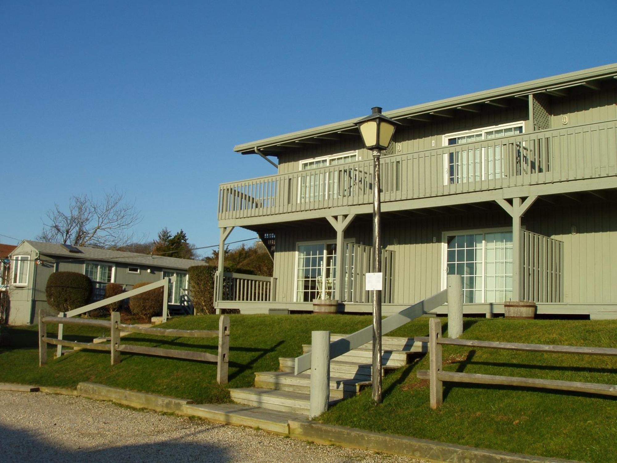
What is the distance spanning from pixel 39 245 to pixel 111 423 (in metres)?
23.4

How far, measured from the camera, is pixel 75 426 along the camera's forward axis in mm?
8883

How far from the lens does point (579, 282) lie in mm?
14680

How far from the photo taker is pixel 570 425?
6.71 meters

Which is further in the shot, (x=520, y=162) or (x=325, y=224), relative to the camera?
(x=325, y=224)

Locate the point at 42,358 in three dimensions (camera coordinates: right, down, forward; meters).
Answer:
(-6.30, 3.01, 14.62)

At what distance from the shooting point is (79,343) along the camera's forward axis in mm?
14156

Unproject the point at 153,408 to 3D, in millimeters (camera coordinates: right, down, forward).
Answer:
(-2520, 2877, 10062)

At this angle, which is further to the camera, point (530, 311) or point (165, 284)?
point (165, 284)

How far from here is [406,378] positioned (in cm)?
906

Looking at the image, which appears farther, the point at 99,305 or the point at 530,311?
the point at 99,305

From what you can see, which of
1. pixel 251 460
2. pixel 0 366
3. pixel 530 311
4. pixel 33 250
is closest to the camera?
pixel 251 460

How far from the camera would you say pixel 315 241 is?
2012 cm

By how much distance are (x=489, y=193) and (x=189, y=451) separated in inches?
388

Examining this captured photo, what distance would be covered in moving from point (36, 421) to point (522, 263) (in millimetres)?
10005

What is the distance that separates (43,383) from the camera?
12828mm

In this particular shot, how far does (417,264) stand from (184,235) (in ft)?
123

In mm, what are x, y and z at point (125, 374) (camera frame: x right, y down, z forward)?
(-3577, 2783, 12047)

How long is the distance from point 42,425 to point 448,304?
648 cm

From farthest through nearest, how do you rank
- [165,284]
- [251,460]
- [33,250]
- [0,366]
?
[33,250], [165,284], [0,366], [251,460]

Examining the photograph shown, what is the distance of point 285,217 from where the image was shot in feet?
61.4

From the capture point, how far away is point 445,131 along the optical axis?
1767 cm

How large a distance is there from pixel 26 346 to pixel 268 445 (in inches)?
571
